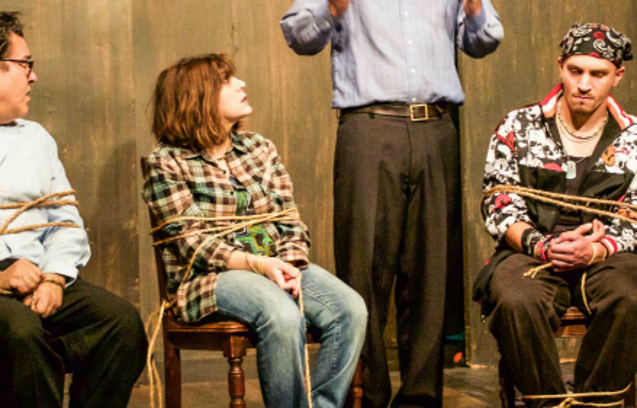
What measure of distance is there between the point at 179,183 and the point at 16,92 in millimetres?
524

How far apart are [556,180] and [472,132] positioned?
5.23 ft

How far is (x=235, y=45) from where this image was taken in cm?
552

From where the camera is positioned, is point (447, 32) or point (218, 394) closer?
point (447, 32)

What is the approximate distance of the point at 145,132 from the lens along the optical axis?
17.8ft

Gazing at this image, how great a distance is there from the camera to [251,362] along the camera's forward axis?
569 centimetres

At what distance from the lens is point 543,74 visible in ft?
17.8

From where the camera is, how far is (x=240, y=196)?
3.83 m

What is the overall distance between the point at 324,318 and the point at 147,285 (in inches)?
77.2

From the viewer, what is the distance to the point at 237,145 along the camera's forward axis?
3894 mm

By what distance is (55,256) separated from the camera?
3.48m

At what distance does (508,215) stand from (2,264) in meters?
1.43

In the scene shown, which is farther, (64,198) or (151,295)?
(151,295)

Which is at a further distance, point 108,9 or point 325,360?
point 108,9

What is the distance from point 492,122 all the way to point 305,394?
2.10m

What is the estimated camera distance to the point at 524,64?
212 inches

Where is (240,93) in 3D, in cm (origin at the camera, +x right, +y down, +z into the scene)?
(-23, -32, 382)

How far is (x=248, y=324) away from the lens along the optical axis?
3.59 metres

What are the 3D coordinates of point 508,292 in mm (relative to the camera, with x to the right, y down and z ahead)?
(523, 244, 3562)

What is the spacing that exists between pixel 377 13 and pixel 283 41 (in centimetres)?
159

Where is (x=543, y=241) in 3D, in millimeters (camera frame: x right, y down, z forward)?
(644, 109, 3696)
